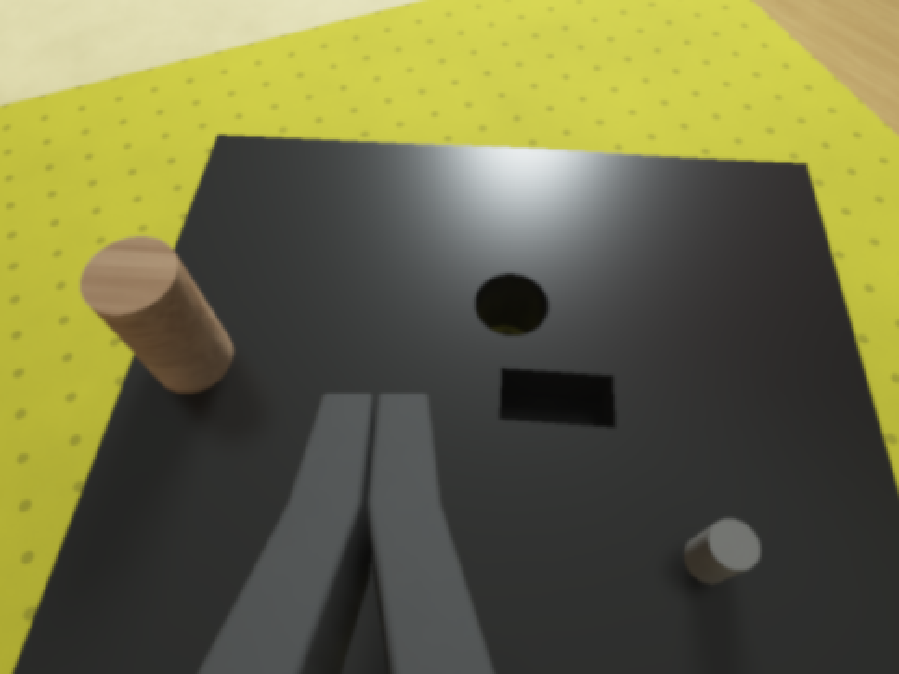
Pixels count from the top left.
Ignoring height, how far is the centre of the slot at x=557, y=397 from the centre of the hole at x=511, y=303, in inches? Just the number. 1.3
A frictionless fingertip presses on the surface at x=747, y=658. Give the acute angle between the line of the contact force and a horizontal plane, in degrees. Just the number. 90
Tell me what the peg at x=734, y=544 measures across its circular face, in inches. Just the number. 0.4
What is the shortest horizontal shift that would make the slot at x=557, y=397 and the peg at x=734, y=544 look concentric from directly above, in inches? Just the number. 2.1
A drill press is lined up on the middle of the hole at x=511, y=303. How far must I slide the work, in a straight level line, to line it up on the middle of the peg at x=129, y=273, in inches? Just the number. 3.7
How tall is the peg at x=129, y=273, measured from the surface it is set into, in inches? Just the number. 1.7
